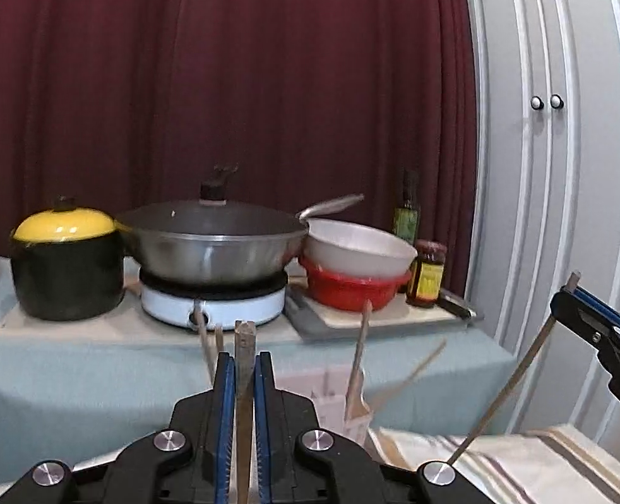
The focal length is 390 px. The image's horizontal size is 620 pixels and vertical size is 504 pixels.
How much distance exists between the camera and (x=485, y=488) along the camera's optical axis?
16.73 inches

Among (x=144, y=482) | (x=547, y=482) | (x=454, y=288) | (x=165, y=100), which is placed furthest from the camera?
(x=454, y=288)

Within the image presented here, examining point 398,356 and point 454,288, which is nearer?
point 398,356

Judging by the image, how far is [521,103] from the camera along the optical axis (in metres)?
0.89

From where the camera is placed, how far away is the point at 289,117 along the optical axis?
99.1 cm

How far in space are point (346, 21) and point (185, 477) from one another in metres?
1.15

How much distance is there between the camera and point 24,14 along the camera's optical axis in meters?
0.66

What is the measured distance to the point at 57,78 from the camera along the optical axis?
2.480 feet

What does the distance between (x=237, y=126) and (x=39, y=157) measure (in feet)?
1.73

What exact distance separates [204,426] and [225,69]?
95.8cm

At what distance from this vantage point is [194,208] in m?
0.59

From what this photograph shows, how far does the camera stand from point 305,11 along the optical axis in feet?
3.07

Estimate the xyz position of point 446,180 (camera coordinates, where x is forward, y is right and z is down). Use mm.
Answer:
(971, 364, -188)

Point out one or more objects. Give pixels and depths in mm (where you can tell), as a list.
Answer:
- pale utensil caddy [333, 408]: 391 mm
- white cooker [213, 304]
- yellow lid [65, 227]: 525 mm
- lidded wok [213, 247]: 514 mm

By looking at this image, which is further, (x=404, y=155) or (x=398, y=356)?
(x=404, y=155)

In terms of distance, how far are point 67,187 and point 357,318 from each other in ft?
2.50

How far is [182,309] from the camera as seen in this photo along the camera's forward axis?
1.779 feet

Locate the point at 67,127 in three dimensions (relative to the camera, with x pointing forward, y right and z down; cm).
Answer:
(79.5, -58.9, -32.3)
